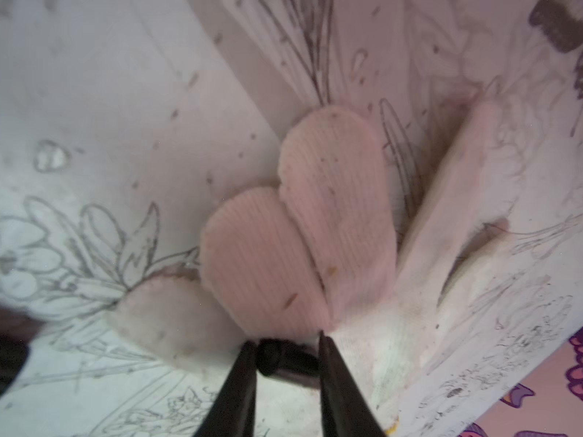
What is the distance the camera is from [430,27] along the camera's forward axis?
0.200ft

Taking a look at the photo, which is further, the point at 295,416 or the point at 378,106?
the point at 295,416

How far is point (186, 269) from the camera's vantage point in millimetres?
69

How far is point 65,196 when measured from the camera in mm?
51

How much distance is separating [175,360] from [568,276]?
0.904 feet

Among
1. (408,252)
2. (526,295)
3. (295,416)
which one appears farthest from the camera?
(526,295)

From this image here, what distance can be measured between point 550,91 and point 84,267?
0.507 ft

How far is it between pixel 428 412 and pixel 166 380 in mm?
269

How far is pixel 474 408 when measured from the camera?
1.032ft

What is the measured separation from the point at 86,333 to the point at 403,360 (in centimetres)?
13.4

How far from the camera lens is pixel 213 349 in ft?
0.276

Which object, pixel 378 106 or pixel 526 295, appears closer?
pixel 378 106

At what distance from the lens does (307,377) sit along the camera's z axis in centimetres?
9.3

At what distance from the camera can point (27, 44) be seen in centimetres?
3.9

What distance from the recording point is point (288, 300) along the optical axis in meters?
0.077

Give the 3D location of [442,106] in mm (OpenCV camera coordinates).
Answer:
(45, -31, 74)

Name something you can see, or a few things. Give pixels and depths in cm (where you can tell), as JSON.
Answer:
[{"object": "black cap", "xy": [276, 359], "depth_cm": 8.2}, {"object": "glove", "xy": [321, 227]}]

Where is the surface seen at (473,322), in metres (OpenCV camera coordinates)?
(0.123, 0.066, 0.172)
